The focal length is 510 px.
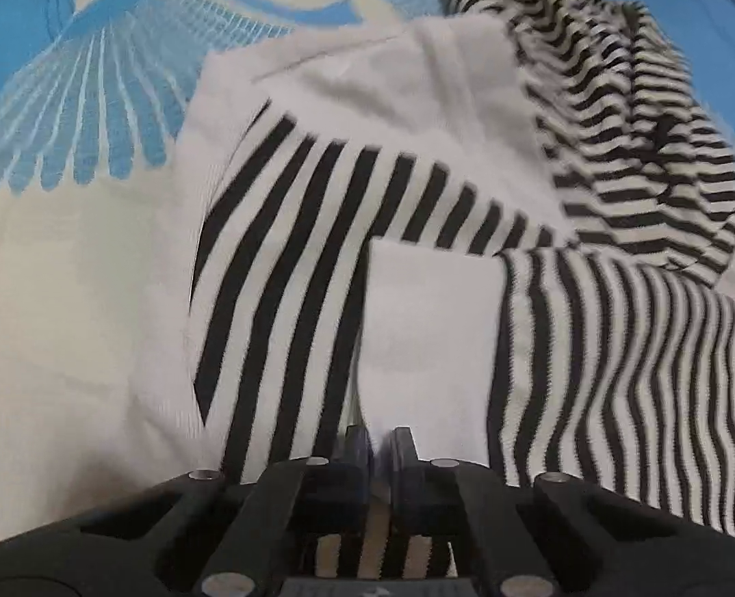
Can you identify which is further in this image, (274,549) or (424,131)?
(424,131)

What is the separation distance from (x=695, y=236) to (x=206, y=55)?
0.971 ft

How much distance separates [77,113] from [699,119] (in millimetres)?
397

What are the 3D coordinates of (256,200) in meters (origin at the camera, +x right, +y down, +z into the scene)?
(-0.046, -0.040, 0.203)

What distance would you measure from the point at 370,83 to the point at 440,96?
35mm

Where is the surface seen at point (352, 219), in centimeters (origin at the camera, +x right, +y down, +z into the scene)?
(-0.6, -3.3, 21.1)

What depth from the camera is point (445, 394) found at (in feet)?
0.605

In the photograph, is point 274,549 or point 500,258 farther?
point 500,258

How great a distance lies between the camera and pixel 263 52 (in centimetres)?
23.3

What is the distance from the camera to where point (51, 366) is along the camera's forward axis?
160mm

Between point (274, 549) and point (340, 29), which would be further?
point (340, 29)

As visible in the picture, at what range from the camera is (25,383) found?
6.09 inches

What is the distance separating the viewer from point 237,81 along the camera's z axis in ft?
0.728

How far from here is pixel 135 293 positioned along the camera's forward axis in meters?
0.178

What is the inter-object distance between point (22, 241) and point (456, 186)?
193 mm

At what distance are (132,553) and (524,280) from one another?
0.189 m

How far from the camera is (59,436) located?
152mm

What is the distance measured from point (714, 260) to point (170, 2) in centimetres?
35.7

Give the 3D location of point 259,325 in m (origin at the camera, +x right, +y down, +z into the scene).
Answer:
(-0.039, 0.010, 0.182)

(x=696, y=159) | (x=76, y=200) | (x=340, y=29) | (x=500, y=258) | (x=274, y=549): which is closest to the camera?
(x=274, y=549)

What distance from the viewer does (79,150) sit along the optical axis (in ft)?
0.631

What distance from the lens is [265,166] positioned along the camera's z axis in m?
0.211

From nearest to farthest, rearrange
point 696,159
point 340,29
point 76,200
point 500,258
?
point 76,200 → point 500,258 → point 340,29 → point 696,159
